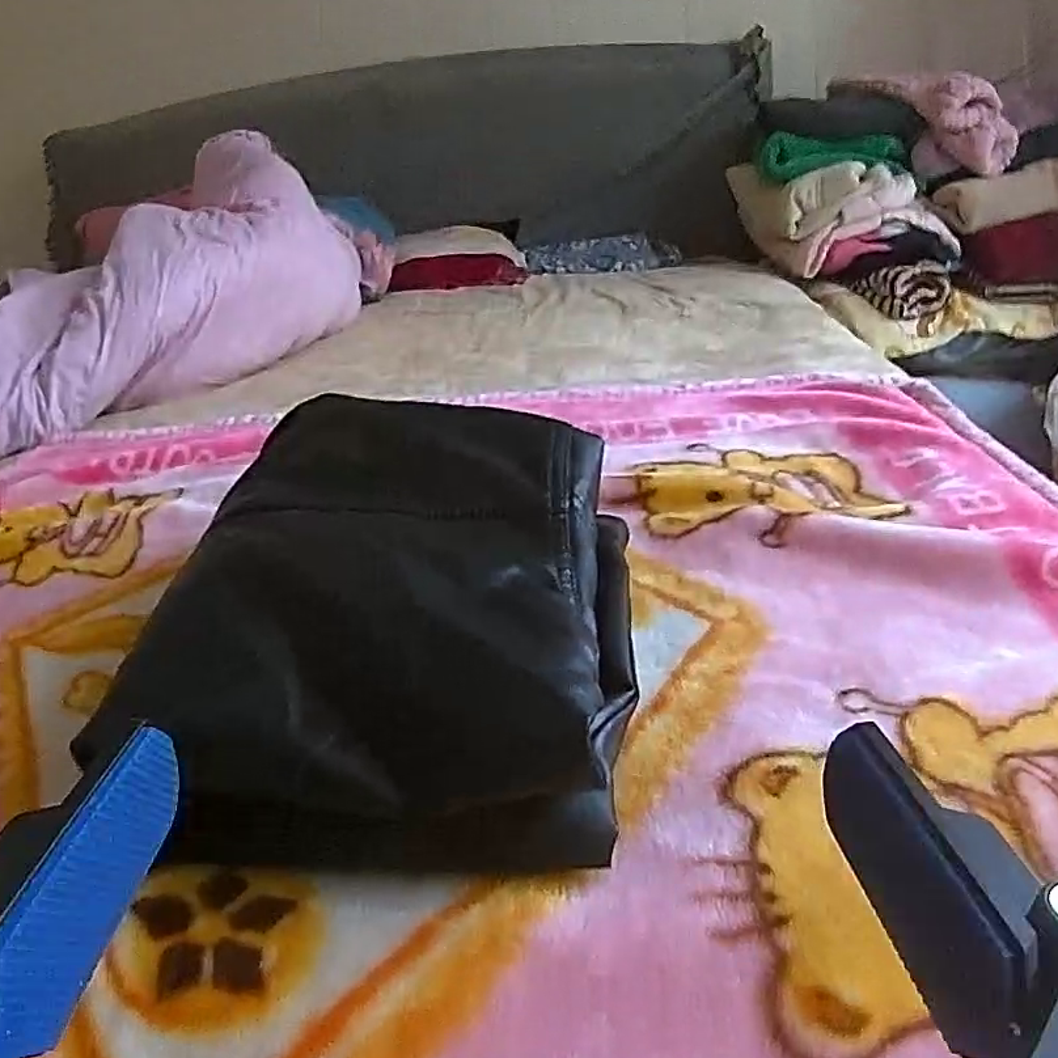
Considering only the image's vertical axis, the way the headboard seen at [583, 140] lies from the garment seen at [386, 667] is up.
With the garment seen at [386, 667] as reference, camera depth of the headboard seen at [583, 140]: farther.
Which way the garment seen at [386, 667] moves to reach the headboard seen at [583, 140], left or right in the image: right.
